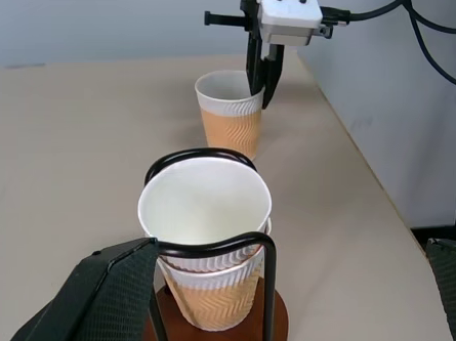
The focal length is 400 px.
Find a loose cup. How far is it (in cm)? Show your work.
Location: (230, 116)
Edge pixels: (199, 110), (261, 115)
Span in pixels = sqrt((261 - 199)^2 + (115 - 110)^2) = 62 px
Physical span: about 6.2 cm
Depth = focal length * physical span / span in pixels = 400 * 6.2 / 62 = 40.0 cm
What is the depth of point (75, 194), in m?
0.40
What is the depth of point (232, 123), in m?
0.40
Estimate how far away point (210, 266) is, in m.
0.20
